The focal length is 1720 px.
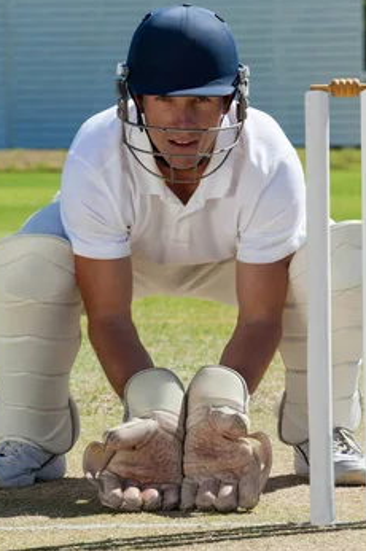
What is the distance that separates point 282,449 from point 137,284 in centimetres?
65

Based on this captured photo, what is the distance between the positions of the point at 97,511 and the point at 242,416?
1.39 ft

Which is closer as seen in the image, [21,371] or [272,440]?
[21,371]

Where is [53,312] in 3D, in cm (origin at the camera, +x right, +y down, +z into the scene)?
(-31, 9, 412)

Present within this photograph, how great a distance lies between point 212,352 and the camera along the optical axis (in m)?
6.96

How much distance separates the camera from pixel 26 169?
2490 centimetres

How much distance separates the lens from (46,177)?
22.4 meters

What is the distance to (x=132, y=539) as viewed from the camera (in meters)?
3.53

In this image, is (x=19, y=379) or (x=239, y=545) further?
(x=19, y=379)

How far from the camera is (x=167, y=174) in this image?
3.95m

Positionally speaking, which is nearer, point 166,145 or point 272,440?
point 166,145

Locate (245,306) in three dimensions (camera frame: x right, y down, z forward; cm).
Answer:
(15, 7, 399)

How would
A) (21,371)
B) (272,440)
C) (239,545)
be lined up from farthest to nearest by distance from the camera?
(272,440), (21,371), (239,545)

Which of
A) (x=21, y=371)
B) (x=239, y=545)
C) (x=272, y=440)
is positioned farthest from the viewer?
(x=272, y=440)

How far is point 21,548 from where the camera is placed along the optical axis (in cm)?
348

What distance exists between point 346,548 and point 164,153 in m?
0.99

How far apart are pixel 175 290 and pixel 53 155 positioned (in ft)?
76.0

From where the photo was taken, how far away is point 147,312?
870 cm

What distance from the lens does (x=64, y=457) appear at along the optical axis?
14.3ft

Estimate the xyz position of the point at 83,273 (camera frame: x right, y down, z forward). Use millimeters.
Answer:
(-231, -6, 3989)

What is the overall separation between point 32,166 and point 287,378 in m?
21.2

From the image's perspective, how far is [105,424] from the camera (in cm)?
524

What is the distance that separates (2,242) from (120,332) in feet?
1.29
